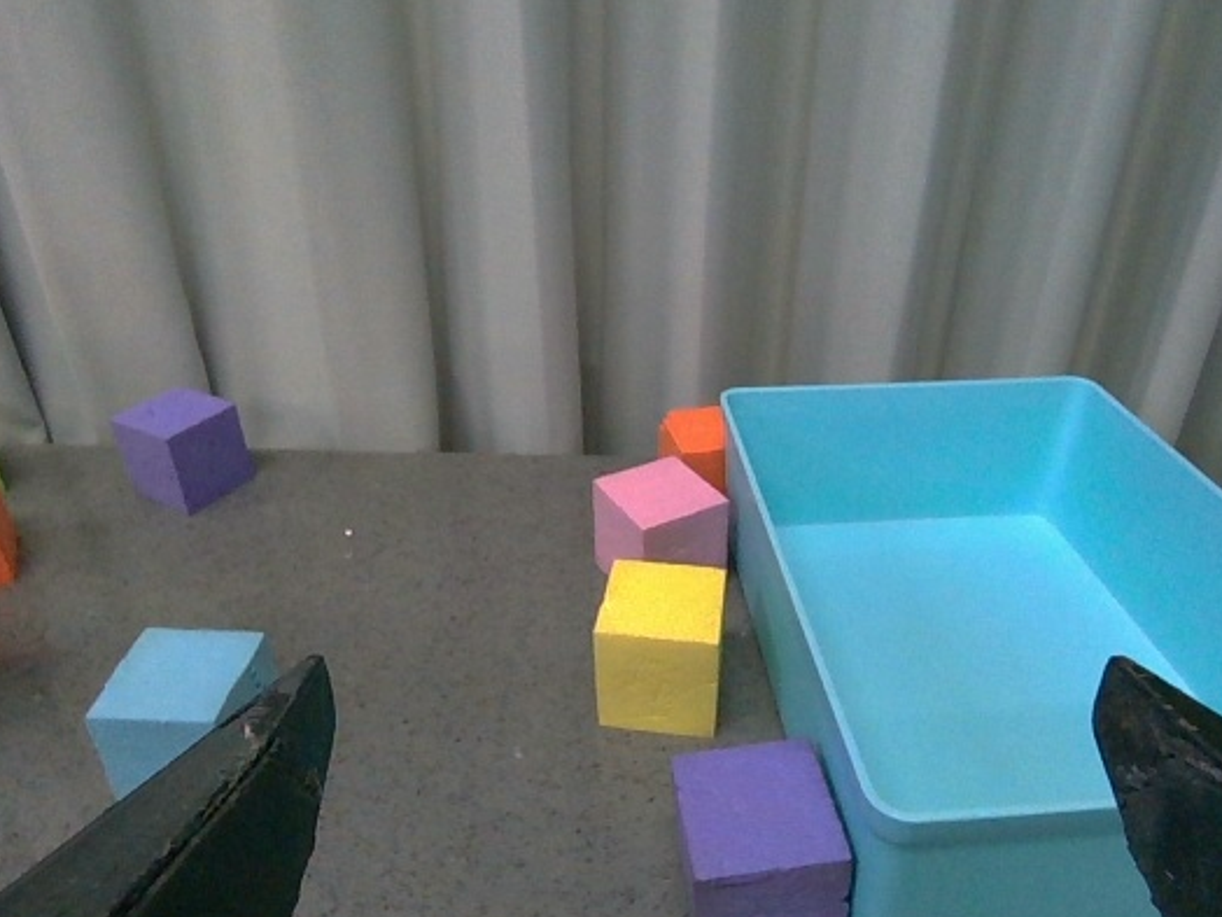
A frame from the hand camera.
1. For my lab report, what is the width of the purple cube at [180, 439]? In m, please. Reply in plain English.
A gripper closing on the purple cube at [180, 439] needs an opening of about 0.084 metres.
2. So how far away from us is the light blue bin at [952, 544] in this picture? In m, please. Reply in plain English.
The distance from the camera to the light blue bin at [952, 544] comes out to 0.604 metres.
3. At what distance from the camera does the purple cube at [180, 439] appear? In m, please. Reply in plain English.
The purple cube at [180, 439] lies at roughly 0.629 metres from the camera.
